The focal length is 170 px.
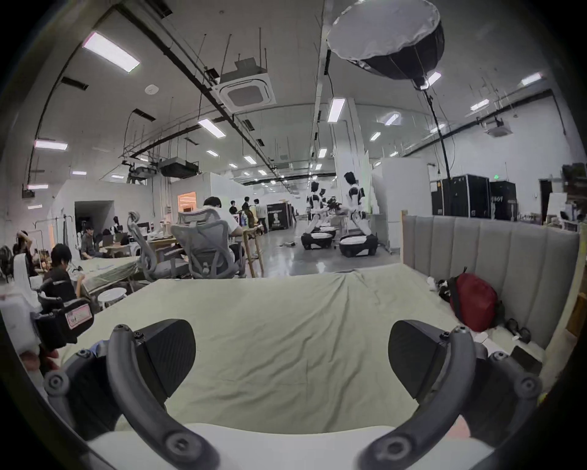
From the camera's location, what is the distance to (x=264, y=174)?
8.043 metres

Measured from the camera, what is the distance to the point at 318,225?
4.337 meters

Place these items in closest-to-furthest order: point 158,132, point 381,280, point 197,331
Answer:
1. point 197,331
2. point 381,280
3. point 158,132

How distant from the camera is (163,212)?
6202mm

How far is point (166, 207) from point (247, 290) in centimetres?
776.1

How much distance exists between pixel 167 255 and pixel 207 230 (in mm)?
694

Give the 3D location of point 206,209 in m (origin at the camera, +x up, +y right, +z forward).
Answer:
(0.204, -0.678, 1.245)

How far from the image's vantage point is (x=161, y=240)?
78.84 inches

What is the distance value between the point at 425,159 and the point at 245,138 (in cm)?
525.7

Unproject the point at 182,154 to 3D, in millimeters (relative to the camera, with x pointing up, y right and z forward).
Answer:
(3551, -4839, 6094)

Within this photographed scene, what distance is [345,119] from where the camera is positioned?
5.273m

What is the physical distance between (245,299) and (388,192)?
9.807ft

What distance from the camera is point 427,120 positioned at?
5152mm

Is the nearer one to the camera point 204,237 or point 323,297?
point 323,297

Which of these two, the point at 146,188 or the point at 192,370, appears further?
the point at 146,188

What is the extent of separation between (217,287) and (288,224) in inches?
254.51

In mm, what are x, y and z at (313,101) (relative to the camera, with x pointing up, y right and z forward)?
(4869, 727, 5089)

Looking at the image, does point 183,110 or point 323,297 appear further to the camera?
point 183,110

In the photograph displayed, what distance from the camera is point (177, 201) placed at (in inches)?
267.37

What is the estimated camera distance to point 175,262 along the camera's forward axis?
1720 millimetres

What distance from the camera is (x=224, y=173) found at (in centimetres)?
793.6

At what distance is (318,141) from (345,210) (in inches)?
212.35

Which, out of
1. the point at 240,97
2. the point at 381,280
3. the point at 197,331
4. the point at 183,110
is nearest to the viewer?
the point at 197,331
